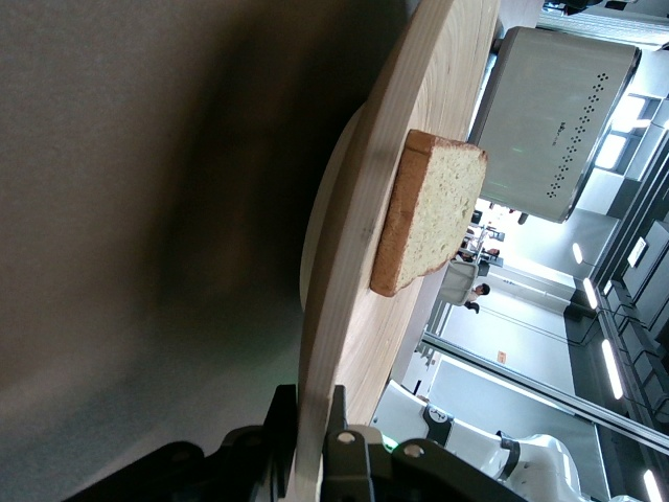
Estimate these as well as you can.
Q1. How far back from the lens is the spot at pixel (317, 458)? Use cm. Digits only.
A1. 13.1

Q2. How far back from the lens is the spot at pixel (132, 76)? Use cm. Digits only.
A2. 9.3

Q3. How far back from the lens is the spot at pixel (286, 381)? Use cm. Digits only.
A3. 26.9

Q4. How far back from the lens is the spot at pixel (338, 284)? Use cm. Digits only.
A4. 11.8

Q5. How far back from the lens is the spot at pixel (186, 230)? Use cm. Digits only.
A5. 12.8

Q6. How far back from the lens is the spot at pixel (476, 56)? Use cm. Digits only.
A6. 25.5

